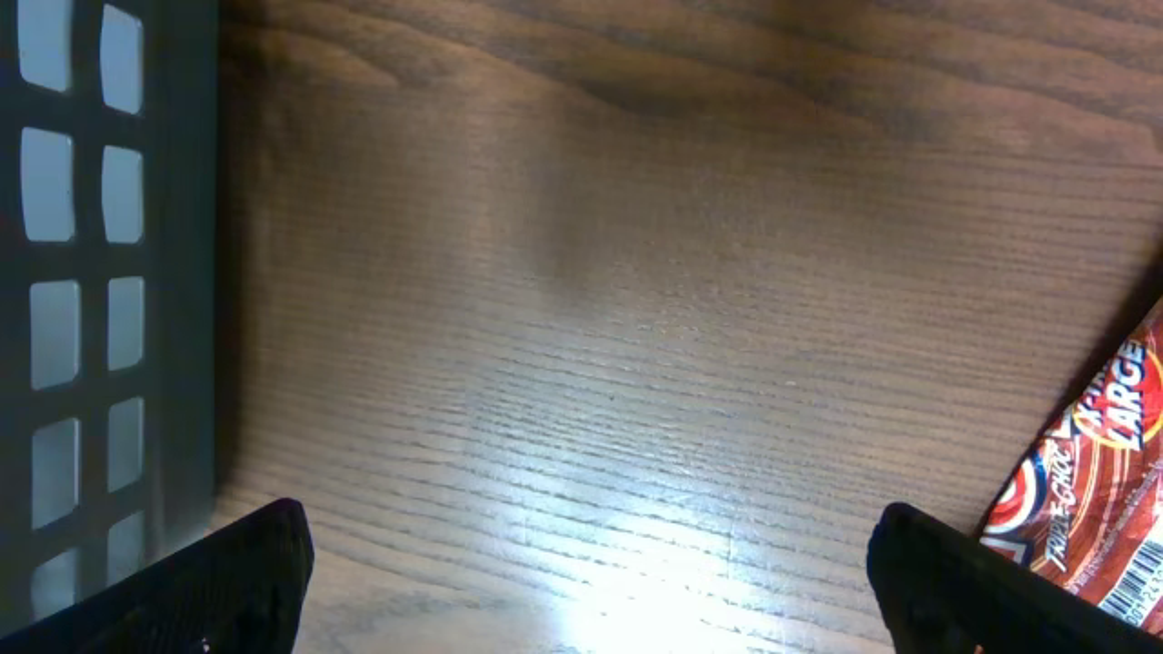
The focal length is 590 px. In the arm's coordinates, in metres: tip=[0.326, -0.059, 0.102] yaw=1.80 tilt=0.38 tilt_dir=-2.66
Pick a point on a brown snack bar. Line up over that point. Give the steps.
Brown snack bar: at (1076, 515)
Where the gripper would land: (615, 396)
Offset right in the picture ≈ 0.151 m
Offset up in the picture ≈ -0.034 m
Picture right, in the arm's axes = (cos(yaw), sin(yaw)) = (cos(1.80), sin(1.80)) = (-0.227, 0.974)
Picture up, in the arm's axes = (-sin(yaw), cos(yaw)) = (-0.974, -0.227)
Move = offset right × picture right + offset up × picture up = 0.151 × (-0.227, 0.974) + (-0.034) × (-0.974, -0.227) = (-0.001, 0.155) m
New position = tip + move = (0.326, -0.059) + (-0.001, 0.155) = (0.325, 0.096) m
Length of the move = √((-0.001)² + 0.155²) = 0.155 m
Already lined up (within 0.02 m)? 0.155 ≥ 0.02, so no
